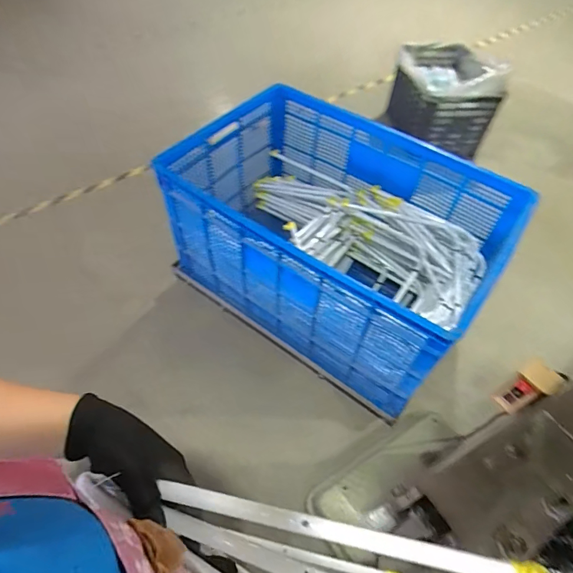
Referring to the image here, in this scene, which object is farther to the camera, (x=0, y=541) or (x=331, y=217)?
(x=331, y=217)

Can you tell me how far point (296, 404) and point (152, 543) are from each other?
4.185ft

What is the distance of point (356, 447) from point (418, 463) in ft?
0.669

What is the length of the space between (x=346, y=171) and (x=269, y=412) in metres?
1.012

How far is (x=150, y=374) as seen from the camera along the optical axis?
1.577 metres

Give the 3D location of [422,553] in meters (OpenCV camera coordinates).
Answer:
(0.120, 0.234, 0.351)

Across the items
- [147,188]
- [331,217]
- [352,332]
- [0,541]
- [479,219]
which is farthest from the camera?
[147,188]

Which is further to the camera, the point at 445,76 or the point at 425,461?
the point at 445,76

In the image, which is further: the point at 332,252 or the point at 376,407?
the point at 332,252

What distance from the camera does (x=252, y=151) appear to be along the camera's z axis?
1.677 m

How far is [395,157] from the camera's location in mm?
1480

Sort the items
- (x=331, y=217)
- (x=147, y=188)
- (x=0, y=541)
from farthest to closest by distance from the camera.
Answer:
(x=147, y=188), (x=331, y=217), (x=0, y=541)

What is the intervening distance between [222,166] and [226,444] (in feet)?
3.473

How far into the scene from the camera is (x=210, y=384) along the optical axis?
1574mm

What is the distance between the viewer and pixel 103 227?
193.3 centimetres

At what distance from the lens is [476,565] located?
34.7 cm

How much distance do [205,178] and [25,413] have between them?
1244 mm

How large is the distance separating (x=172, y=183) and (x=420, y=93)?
5.139 feet

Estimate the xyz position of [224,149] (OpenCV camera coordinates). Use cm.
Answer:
(-23.6, -52.1, 152.4)

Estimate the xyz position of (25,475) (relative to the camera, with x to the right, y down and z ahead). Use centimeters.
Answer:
(-15.6, 11.3, 23.9)

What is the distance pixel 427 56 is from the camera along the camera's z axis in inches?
82.69

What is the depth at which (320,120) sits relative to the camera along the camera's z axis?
152.5 cm

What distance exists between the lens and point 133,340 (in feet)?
5.332
